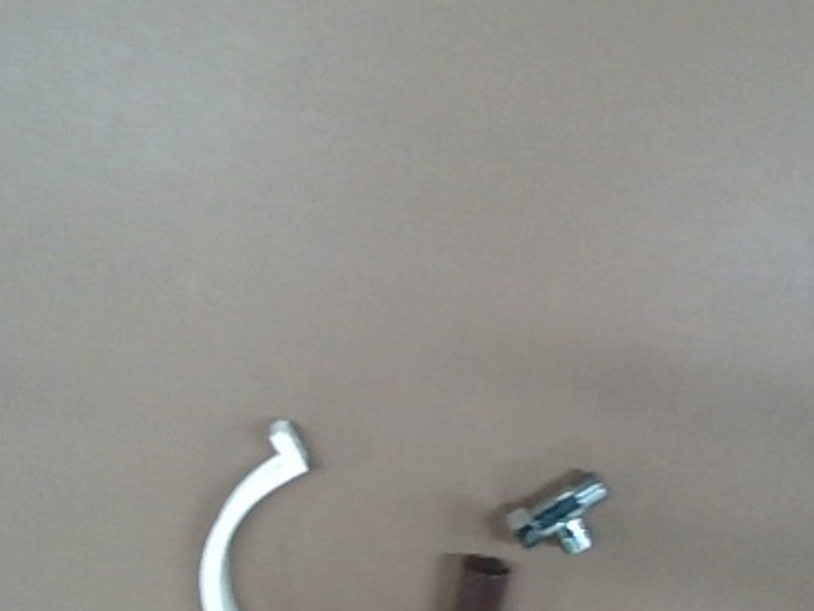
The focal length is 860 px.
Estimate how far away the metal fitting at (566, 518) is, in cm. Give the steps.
Real span ≈ 5.9 cm
Edge pixels: (522, 546), (608, 492)
Apparent span = √((608 − 522)² + (546 − 492)²) = 102 px
Depth = focal length × real span ÷ apparent span = 860 × 5.9 ÷ 102 = 49.7 cm
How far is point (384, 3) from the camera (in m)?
0.441
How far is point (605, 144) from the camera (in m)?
0.472
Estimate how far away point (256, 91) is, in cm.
44.3
